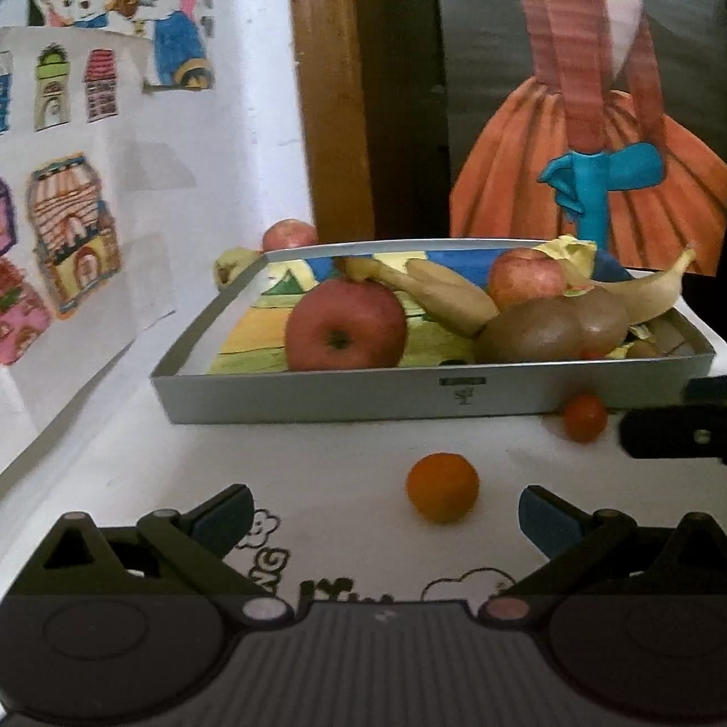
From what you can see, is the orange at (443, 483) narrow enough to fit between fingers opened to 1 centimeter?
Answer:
No.
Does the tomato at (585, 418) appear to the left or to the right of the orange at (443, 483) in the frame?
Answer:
Right.
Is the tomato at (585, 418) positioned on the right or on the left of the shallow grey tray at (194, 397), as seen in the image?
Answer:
Right.
